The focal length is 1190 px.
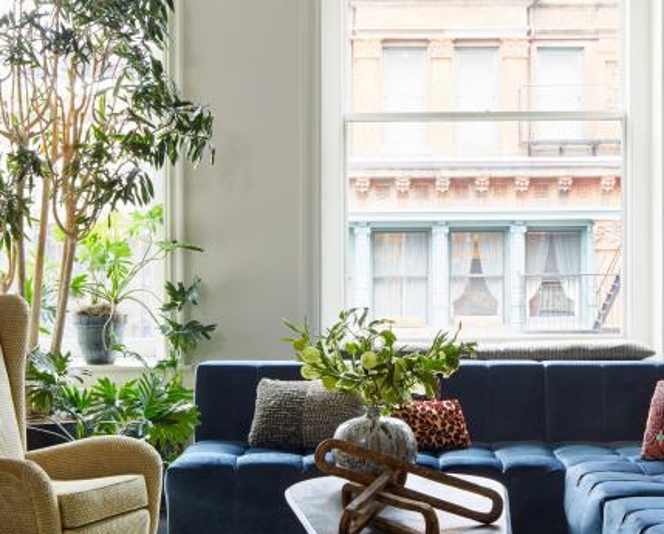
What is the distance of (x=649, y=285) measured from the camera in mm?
6097

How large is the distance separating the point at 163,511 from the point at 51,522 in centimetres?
210

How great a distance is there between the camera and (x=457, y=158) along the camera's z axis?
620 centimetres

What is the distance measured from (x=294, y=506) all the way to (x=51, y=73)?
284 centimetres

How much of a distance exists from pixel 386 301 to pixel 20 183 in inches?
74.7

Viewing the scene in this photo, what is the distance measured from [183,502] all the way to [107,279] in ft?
5.74

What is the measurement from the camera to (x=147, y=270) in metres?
6.18

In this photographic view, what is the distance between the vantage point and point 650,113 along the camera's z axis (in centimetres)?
609

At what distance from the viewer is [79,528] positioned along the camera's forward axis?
378 cm

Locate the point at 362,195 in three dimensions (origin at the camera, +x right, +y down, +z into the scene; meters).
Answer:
(0.17, -0.37, 6.23)

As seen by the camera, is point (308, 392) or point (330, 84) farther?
point (330, 84)

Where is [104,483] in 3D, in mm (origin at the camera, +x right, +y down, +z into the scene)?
(-744, 715, 3982)

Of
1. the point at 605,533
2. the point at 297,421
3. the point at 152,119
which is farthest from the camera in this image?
the point at 152,119

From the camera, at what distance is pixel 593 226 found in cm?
618

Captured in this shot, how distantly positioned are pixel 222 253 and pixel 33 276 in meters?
0.90

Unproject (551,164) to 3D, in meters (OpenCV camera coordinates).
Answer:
(1.15, -0.53, 6.18)

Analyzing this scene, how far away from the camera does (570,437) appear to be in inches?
201

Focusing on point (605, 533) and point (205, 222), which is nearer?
point (605, 533)

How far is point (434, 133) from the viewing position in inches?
245

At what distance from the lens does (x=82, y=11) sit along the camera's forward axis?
18.2 feet

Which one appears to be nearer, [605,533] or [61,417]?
[605,533]

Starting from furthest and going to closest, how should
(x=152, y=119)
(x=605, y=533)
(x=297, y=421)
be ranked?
(x=152, y=119) → (x=297, y=421) → (x=605, y=533)

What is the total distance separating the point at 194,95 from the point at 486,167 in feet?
4.99
